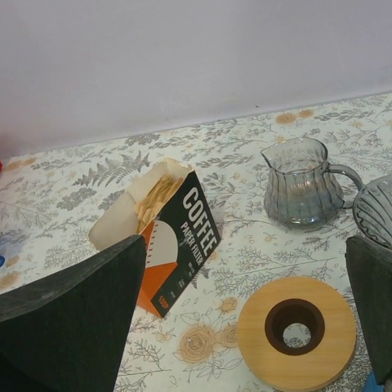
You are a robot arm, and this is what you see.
3D distance between the point at <312, 129> and the table near <248, 237>:
26.4 cm.
the point at <32, 76> to the point at <237, 177> dist:
47.6 cm.
estimated depth of the table near <248, 237>:
48.2 cm.
front-most of the point at <237, 177>, the point at <248, 103>:
The point at <237, 177>.
straight-line distance the point at <320, 127> to the point at <19, 266>:
54.9 cm.
the point at <19, 266> observed depth:
58.5 cm.
